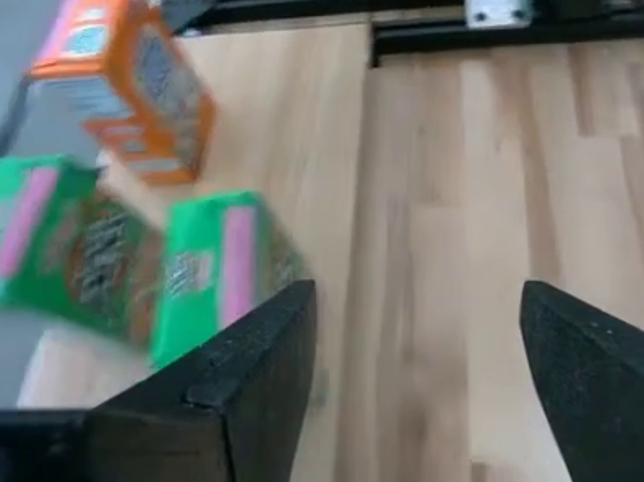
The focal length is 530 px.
side offset the small green cardboard cereal box at (52, 253) (centimeters) = left by 15.7
fingertips to the small green cardboard cereal box at (52, 253) along approach axis (centimeters) = 12.1
